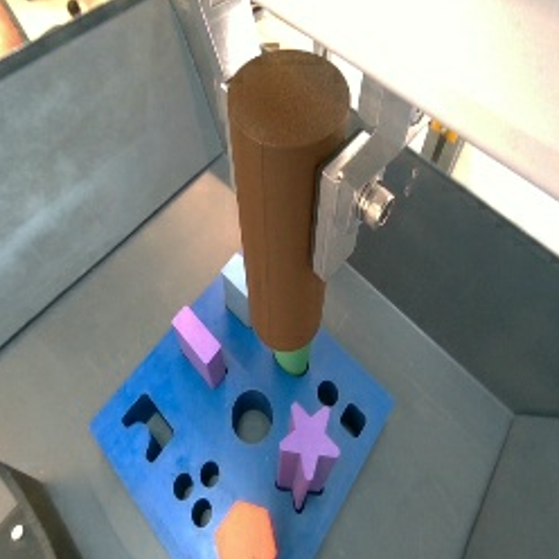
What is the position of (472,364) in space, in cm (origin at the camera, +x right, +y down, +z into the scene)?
(23.8, 7.8, 43.5)

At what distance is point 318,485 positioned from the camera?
0.292 metres

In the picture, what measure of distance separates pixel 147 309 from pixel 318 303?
1.179 feet

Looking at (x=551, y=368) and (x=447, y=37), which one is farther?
(x=551, y=368)

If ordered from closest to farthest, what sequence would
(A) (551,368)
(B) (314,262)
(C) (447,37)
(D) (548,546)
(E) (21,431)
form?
(C) (447,37), (B) (314,262), (D) (548,546), (A) (551,368), (E) (21,431)

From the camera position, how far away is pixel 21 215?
0.445 meters

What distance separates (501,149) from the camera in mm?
66

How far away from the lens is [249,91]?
0.376 ft

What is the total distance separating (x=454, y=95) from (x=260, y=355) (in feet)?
1.126

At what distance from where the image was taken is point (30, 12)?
918mm

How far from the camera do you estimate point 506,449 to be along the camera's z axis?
0.397m

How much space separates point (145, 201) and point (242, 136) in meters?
0.468

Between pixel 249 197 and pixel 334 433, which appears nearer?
pixel 249 197

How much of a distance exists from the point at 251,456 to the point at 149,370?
0.432 ft

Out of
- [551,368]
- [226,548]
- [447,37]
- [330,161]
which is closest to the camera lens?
[447,37]

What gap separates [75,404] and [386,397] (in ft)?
1.181

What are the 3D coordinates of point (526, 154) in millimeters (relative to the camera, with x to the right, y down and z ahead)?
(44, -17, 63)

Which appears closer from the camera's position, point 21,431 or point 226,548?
point 226,548

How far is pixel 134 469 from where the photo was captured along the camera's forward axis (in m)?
0.337

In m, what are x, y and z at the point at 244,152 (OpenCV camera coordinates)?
(-0.011, -0.030, 0.110)

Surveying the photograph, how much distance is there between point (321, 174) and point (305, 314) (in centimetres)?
6.4

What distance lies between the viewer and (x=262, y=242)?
13.2 centimetres

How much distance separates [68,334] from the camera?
44.9cm
